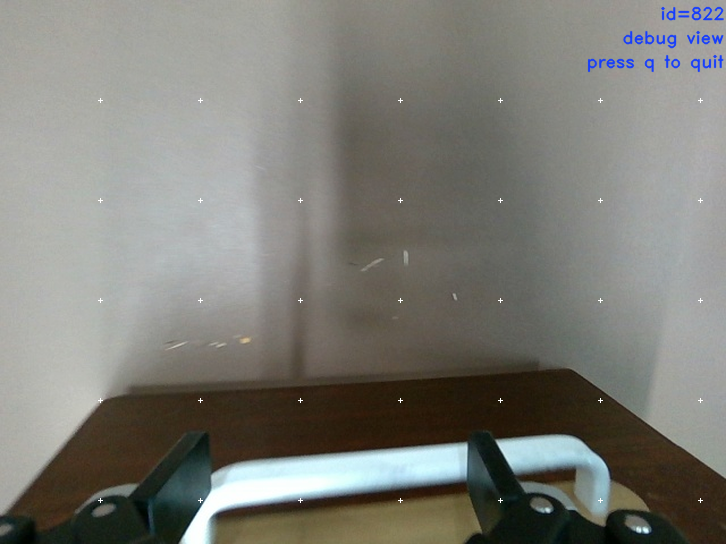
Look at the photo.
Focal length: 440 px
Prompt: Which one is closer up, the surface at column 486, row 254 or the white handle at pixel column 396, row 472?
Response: The white handle at pixel column 396, row 472 is nearer.

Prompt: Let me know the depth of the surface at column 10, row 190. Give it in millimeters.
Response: 259 millimetres or so.

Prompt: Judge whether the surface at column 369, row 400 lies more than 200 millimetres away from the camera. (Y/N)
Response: Y

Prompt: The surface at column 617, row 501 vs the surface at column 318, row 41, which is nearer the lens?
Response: the surface at column 617, row 501

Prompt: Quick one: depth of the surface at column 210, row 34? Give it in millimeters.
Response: Approximately 255 millimetres.

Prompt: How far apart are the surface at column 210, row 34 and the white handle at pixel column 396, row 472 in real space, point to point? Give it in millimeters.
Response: Close to 258 millimetres.

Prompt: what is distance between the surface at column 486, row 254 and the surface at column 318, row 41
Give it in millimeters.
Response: 179 millimetres

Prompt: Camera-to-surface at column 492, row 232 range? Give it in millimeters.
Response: About 314 millimetres.

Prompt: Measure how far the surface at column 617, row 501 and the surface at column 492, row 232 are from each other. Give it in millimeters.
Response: Around 178 millimetres.

